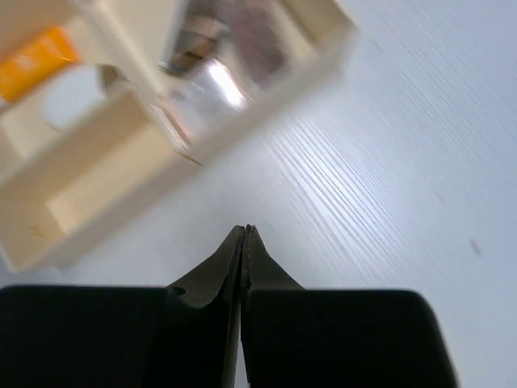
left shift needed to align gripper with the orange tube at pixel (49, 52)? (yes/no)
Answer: Yes.
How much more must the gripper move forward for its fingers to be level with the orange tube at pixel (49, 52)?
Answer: Approx. 23.7 centimetres.
